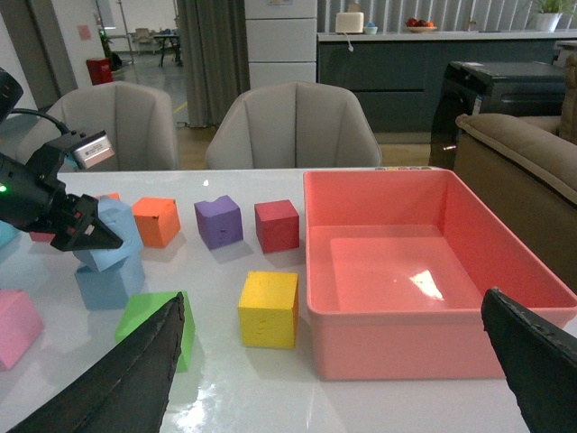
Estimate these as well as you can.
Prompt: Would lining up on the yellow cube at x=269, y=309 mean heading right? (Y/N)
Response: N

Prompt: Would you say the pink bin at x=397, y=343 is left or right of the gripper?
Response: Right

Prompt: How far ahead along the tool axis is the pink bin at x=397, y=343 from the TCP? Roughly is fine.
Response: 16 centimeters

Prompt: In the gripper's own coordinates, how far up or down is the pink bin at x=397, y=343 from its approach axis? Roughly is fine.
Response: 20 centimeters down

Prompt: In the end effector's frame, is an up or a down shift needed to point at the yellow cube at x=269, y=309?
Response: Down

